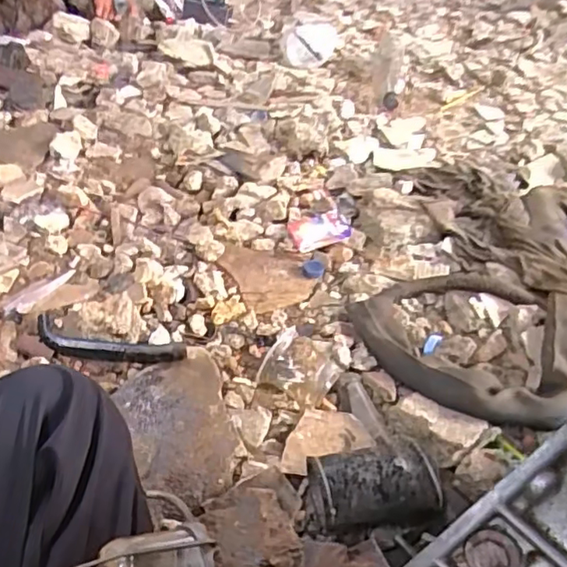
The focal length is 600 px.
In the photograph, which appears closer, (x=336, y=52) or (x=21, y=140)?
(x=21, y=140)

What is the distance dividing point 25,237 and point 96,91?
462mm

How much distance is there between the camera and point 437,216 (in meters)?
1.031

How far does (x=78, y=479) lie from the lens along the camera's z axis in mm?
398

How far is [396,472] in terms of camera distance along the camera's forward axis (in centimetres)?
62.0

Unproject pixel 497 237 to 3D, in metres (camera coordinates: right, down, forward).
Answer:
(0.319, -0.063, 1.015)

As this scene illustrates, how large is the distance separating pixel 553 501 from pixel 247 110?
1.144 m

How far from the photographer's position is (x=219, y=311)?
0.870 meters

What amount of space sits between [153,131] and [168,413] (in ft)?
2.224

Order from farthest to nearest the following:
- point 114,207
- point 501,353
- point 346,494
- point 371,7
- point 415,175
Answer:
1. point 371,7
2. point 415,175
3. point 114,207
4. point 501,353
5. point 346,494

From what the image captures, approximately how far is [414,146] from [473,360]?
1.868 feet

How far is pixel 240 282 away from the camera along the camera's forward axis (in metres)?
0.932

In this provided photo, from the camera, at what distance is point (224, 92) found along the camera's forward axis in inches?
54.08

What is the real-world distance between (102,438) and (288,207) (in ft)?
2.300

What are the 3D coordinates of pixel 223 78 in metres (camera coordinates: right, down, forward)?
(-0.152, -0.462, 1.421)

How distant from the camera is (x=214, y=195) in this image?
3.486 ft

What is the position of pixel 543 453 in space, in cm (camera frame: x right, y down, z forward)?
(10.6, 7.3, 26.7)

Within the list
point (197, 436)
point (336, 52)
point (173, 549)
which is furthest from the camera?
point (336, 52)

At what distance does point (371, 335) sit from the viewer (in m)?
0.820

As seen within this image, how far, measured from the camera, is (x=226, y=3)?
5.566ft

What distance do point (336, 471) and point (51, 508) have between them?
1.074ft

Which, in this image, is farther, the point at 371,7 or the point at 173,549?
the point at 371,7
